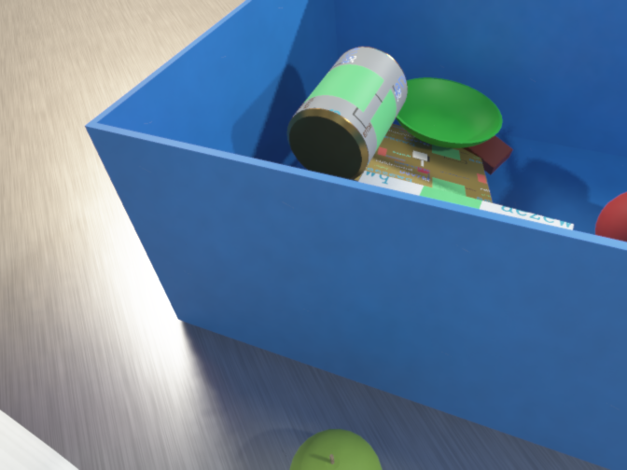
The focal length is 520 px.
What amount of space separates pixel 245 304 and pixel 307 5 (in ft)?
1.151

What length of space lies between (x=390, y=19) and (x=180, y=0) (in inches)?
24.25

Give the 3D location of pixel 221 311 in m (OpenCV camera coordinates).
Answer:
(-0.080, 0.066, 0.460)

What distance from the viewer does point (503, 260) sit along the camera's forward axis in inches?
10.88

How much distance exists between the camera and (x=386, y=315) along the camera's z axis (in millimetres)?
359

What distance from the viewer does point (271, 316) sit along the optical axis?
0.429 metres

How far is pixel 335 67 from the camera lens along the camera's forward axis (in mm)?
459

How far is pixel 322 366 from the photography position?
17.80 inches

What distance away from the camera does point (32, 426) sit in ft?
1.472

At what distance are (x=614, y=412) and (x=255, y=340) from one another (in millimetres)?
288

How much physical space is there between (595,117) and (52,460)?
0.628 m

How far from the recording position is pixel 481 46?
0.599m

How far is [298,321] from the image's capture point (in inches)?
16.37

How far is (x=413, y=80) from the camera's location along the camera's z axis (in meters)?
0.607

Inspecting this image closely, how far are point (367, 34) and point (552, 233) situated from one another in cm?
47.9

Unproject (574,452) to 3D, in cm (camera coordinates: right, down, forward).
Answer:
(19.5, 16.3, 37.8)

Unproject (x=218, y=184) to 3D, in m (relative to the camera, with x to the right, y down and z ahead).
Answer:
(-0.060, -0.032, 0.337)
